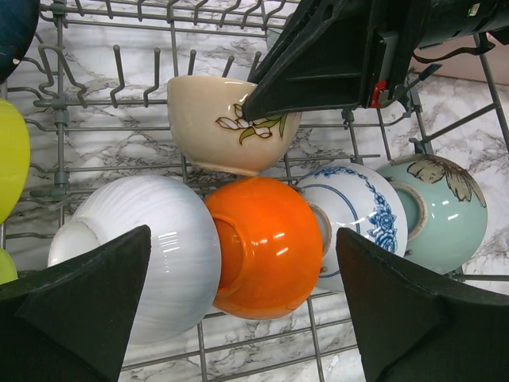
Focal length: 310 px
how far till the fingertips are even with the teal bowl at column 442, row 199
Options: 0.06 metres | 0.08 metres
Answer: 0.08 metres
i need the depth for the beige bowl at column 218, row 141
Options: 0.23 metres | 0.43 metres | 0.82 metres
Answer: 0.23 metres
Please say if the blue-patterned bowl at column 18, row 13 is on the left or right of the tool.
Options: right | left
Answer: left
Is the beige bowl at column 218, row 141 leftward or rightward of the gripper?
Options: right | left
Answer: left
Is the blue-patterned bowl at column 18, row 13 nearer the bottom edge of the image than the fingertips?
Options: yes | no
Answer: no
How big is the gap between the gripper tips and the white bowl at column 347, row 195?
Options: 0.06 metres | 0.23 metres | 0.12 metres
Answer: 0.12 metres
